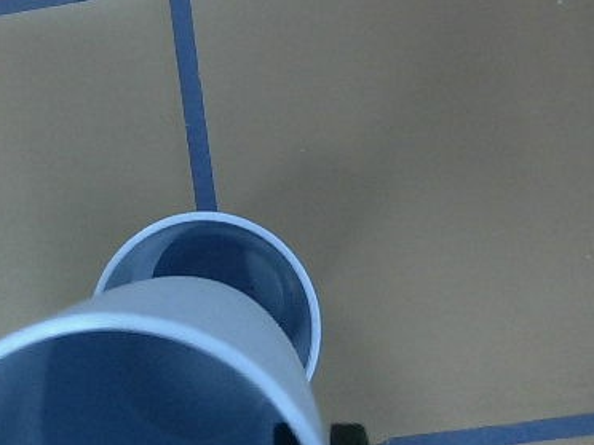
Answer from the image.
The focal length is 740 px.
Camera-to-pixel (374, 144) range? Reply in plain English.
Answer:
Pixel (374, 144) is at a depth of 350mm.
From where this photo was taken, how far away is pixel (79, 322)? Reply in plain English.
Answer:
The scene depth at pixel (79, 322) is 133mm.
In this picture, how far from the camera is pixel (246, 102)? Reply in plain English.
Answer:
Along the camera's viewing axis, pixel (246, 102) is 352mm out.
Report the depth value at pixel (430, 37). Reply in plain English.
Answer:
The photo places pixel (430, 37) at a depth of 349mm.
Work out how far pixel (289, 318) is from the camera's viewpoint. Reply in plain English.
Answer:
Pixel (289, 318) lies at roughly 343mm from the camera.
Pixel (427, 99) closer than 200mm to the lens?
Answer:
no
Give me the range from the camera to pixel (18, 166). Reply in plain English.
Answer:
The range from the camera to pixel (18, 166) is 356mm.
